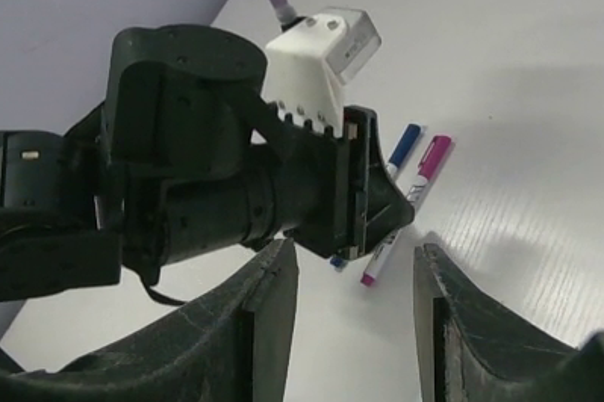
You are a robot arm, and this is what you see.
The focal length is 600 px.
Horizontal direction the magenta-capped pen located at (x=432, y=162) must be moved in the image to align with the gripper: left.
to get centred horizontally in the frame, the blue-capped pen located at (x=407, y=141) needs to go left.
